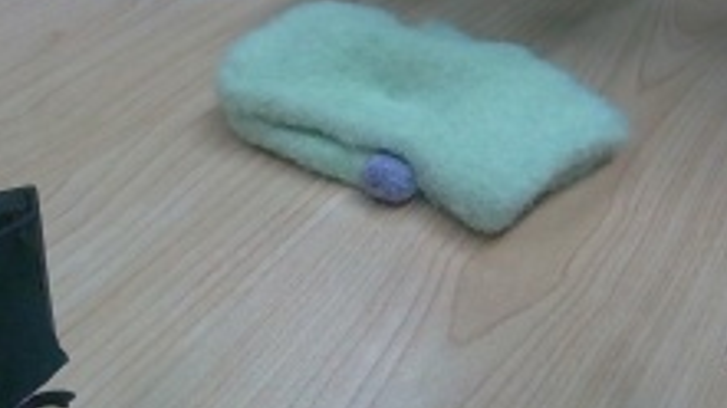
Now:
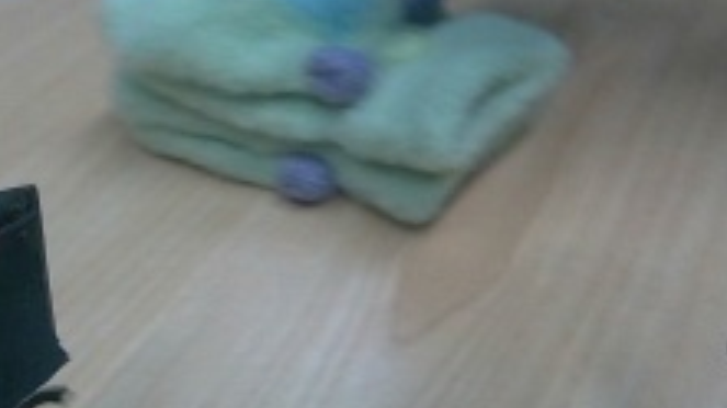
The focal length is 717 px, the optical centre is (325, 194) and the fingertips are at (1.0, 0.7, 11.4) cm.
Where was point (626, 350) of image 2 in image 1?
[679, 363]
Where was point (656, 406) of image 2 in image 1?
out of view
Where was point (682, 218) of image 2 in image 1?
out of view
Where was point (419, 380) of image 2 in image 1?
[474, 377]
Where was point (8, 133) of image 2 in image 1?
[91, 127]
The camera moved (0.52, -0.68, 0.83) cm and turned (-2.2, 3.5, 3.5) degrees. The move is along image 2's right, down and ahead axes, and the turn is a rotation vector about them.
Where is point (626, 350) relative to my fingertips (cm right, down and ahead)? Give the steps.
Same point in image 1: (679, 363)
Lens distortion: small
Corrected for the turn = (679, 363) rotated by (2.2, -3.5, -3.5) degrees = (632, 310)
Parallax in y = 310 - 350 = -40 px
Pixels from centre = 310 - 194 = 116 px
Depth = (focal length × move down - pixels from centre × move ahead) / parallax = (717 × (-0.68) - 116 × 0.83) / (-40) = (-487.56 - 96.28) / (-40) = -583.84 / (-40) = 14.6 cm
Right of the camera = (x - centre x) × depth / focal length = (626 - 325) × 14.6 / 717 = 6.1 cm
Down from the camera = (y - centre y) × depth / focal length = (350 - 194) × 14.6 / 717 = 3.2 cm
From the fingertips = (right, down, depth) - fingertips = (6.1, 3.2, 14.6) - (1.0, 0.7, 11.4) = (5.1, 2.5, 3.2) cm
Between the fingers? no
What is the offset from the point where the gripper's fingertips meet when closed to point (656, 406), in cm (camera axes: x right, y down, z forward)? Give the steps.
Same point in image 1: out of view, so can't triangulate
Estimated depth ≈ 14.1 cm
Right of the camera = (x - centre x) × depth / focal length = (656 - 325) × 14.1 / 717 = 6.5 cm
Down from the camera = (y - centre y) × depth / focal length = (406 - 194) × 14.1 / 717 = 4.2 cm
From the fingertips = (right, down, depth) - fingertips = (6.5, 4.2, 14.1) - (1.0, 0.7, 11.4) = (5.5, 3.5, 2.7) cm
Between the fingers? no
